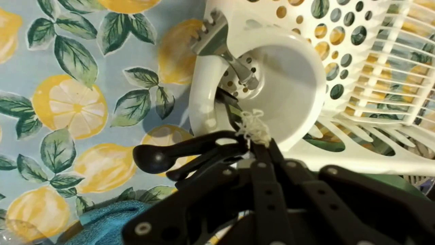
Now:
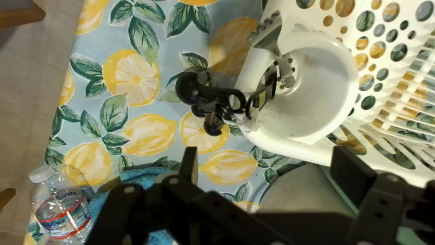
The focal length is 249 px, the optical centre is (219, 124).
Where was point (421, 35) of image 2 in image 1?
[378, 14]
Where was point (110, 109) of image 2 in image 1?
[52, 147]
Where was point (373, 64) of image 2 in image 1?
[336, 51]
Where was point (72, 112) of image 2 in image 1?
[5, 158]
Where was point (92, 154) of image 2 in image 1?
[42, 202]
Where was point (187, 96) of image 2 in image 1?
moved
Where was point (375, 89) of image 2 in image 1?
[341, 76]
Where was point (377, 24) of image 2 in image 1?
[333, 9]
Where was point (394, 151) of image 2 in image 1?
[370, 138]
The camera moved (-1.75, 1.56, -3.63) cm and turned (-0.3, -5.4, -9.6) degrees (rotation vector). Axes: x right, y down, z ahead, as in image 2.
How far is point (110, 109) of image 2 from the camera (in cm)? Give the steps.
In image 1: (52, 147)
Lens distortion: small
Corrected for the turn = (52, 147) rotated by (0.3, 5.4, 9.6) degrees = (83, 120)
Disparity in x = 83 − 110 = -27 px
Pixels from centre = 83 − 219 = -136 px
Depth = (focal length × move right − pixels from centre × move ahead) ÷ disparity = (249 × (-1.75) − (-136) × (-3.63)) ÷ (-27) = (-435.75 − 493.68) ÷ (-27) = -929.43 ÷ (-27) = 34.4 cm
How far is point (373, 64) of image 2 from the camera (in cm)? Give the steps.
In image 1: (336, 51)
Lens distortion: small
Corrected for the turn = (336, 51) rotated by (0.3, 5.4, 9.6) degrees = (378, 69)
Disparity in x = 378 − 373 = 5 px, too small to triangulate
Estimated depth ≈ 34.1 cm
